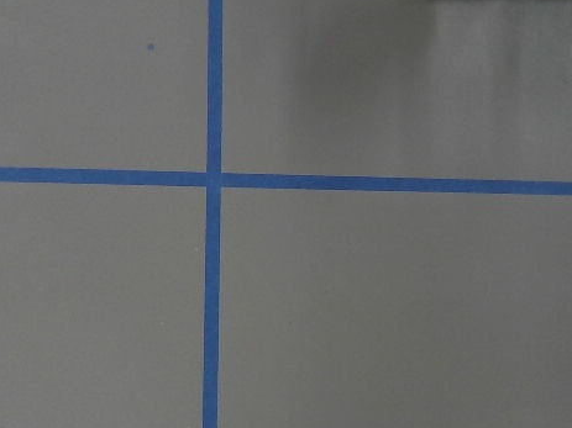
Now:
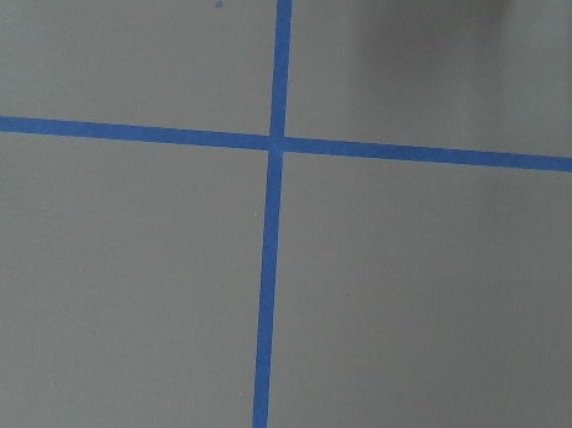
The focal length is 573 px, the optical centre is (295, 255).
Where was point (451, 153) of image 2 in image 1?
[384, 181]
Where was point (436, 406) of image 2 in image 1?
[382, 426]
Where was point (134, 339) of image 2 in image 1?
[81, 379]
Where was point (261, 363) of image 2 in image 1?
[208, 395]
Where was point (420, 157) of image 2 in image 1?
[354, 186]
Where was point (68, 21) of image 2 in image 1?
[1, 69]
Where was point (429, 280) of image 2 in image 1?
[368, 305]
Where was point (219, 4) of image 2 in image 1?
[150, 46]
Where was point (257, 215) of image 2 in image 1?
[198, 250]
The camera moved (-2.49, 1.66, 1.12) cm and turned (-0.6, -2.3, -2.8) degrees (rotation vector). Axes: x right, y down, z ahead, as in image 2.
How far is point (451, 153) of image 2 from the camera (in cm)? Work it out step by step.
In image 1: (384, 181)
Lens distortion: small
With the camera's turn undone = (384, 181) rotated by (0.6, 2.3, 2.8) degrees = (412, 179)
Parallax in x = 412 - 451 = -39 px
Pixels from centre = 412 - 295 = 117 px
Depth = (focal length · move right - pixels from centre · move ahead) / parallax = (573 · (-2.49) - 117 · 1.12) / (-39) = (-1426.77 - 131.04) / (-39) = -1557.81 / (-39) = 39.9 cm
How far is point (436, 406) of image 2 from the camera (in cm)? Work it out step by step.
In image 1: (382, 426)
Lens distortion: small
With the camera's turn undone = (382, 426) rotated by (0.6, 2.3, 2.8) degrees = (397, 425)
Parallax in x = 397 - 436 = -39 px
Pixels from centre = 397 - 295 = 102 px
Depth = (focal length · move right - pixels from centre · move ahead) / parallax = (573 · (-2.49) - 102 · 1.12) / (-39) = (-1426.77 - 114.24) / (-39) = -1541.01 / (-39) = 39.5 cm
